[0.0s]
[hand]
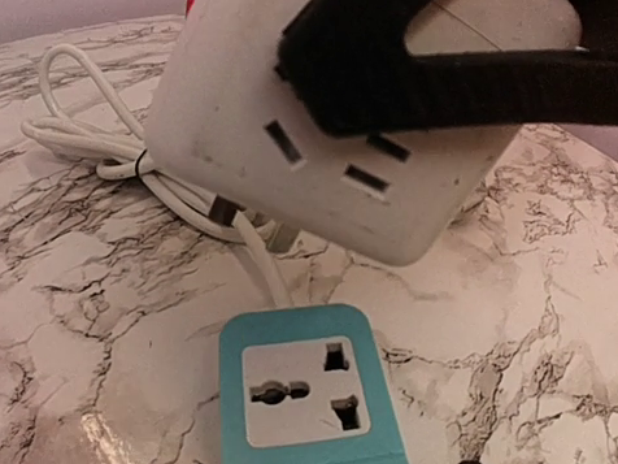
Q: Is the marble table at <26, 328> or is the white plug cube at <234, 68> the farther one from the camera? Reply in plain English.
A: Ranking the marble table at <26, 328> and the white plug cube at <234, 68> by depth, the farther comes out as the marble table.
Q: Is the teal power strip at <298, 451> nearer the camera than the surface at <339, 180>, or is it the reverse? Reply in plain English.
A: Of the two, the teal power strip at <298, 451> and the surface at <339, 180>, the one nearest the camera is the surface at <339, 180>.
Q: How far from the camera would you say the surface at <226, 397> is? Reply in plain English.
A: From where the picture was taken, the surface at <226, 397> is about 11.7cm away.
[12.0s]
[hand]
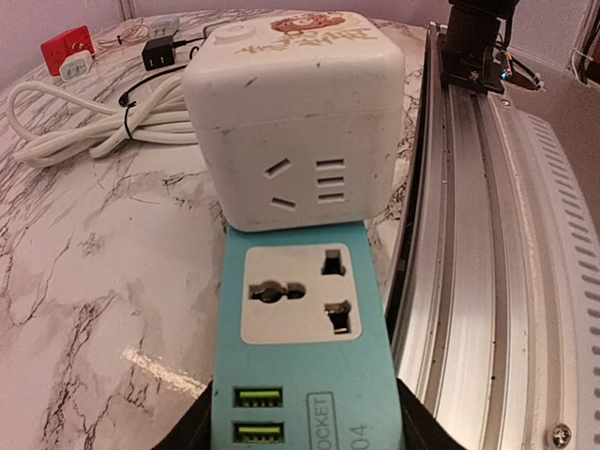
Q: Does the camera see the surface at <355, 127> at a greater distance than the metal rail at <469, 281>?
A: no
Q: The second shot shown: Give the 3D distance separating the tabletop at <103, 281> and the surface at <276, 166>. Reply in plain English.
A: The distance from the tabletop at <103, 281> to the surface at <276, 166> is 10.7cm.
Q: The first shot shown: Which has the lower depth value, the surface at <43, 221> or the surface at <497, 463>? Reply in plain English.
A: Checking the surface at <43, 221> against the surface at <497, 463>, the one with less depth is the surface at <497, 463>.
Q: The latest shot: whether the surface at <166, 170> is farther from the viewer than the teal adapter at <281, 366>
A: yes
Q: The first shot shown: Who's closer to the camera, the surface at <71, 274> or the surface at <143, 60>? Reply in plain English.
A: Of the surface at <71, 274> and the surface at <143, 60>, the lower depth value goes to the surface at <71, 274>.
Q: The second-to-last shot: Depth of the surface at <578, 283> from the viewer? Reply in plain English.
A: The camera sees the surface at <578, 283> at a depth of 24.1cm.
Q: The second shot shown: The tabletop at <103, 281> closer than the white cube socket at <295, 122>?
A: no
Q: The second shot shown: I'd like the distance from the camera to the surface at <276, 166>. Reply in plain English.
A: The camera is separated from the surface at <276, 166> by 8.5cm.
